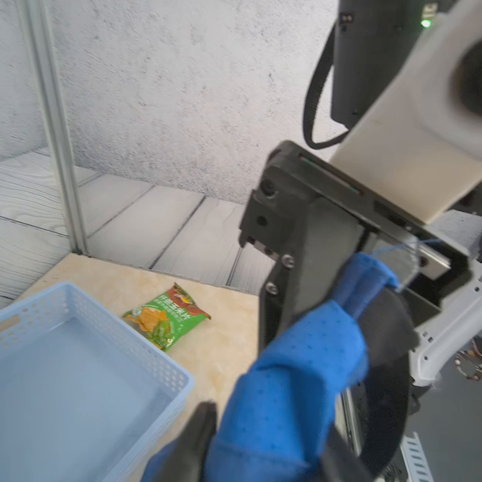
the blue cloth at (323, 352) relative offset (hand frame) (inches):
0.7 right, then 1.4 up, then 0.4 back
